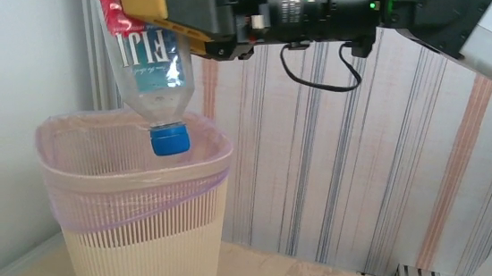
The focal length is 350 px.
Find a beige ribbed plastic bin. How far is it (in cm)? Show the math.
Location: (138, 213)
Opposite edges: (56, 218), (221, 227)
Apparent size = √((221 - 56)² + (227 - 218)²) = 165 px
Physical size ≈ 21.6 cm
Depth = focal length × physical size / apparent size = 350 × 21.6 / 165 = 45.8 cm
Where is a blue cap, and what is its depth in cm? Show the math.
Location: (170, 139)
Opposite edges: (151, 142), (189, 137)
Apparent size = √((189 - 151)² + (142 - 137)²) = 38 px
Physical size ≈ 3.1 cm
Depth = focal length × physical size / apparent size = 350 × 3.1 / 38 = 28.6 cm
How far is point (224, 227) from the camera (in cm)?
87.6
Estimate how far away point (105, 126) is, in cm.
60.4
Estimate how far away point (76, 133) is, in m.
0.577
